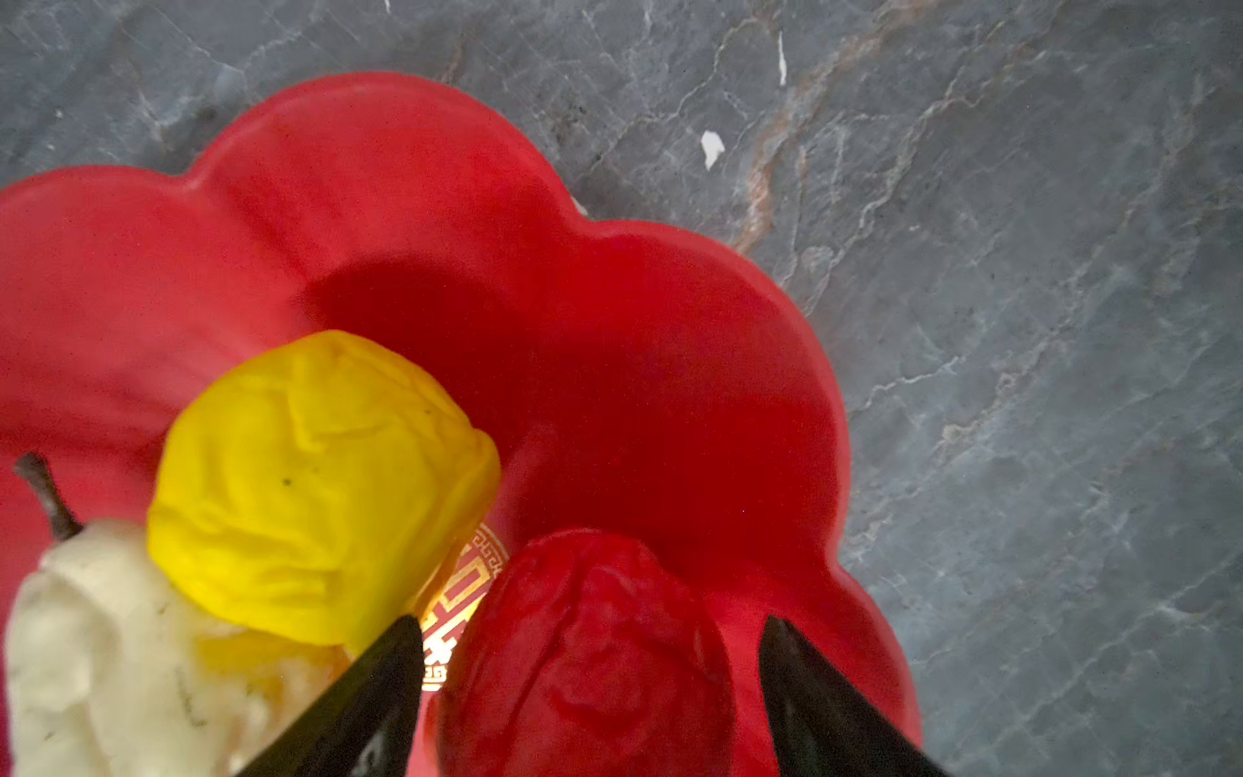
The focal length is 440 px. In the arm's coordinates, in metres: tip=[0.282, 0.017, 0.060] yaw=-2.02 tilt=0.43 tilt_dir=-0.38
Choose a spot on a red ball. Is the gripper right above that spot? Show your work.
Red ball: pixel (591, 686)
Spot straight below the gripper: (589, 636)
Offset right in the image ≈ 0.001 m
Offset up in the image ≈ 0.000 m
Image right, in the arm's axes = (cos(yaw), sin(yaw)) = (cos(-2.02), sin(-2.02)) = (-0.434, -0.901)
Image up, in the arm's axes = (-sin(yaw), cos(yaw)) = (0.901, -0.434)
Move = offset right · image right + offset up · image up = 0.001 · (-0.434, -0.901) + 0.000 · (0.901, -0.434) = (0.000, -0.001) m
New position = tip + move = (0.282, 0.017) + (0.000, -0.001) = (0.282, 0.016) m
Distance to move = √(0.000² + (-0.001)²) = 0.001 m
Lined up (within 0.02 m)? 0.001 < 0.02, so yes
